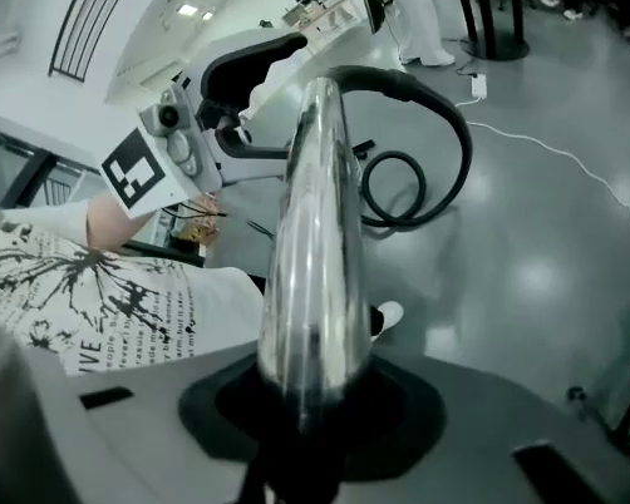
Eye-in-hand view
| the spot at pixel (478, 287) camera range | 27.7 in |
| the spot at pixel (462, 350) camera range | 27.6 in |
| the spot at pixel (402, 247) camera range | 38.2 in |
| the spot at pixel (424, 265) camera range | 34.8 in |
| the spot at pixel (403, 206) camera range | 39.1 in |
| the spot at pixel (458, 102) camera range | 32.7 in |
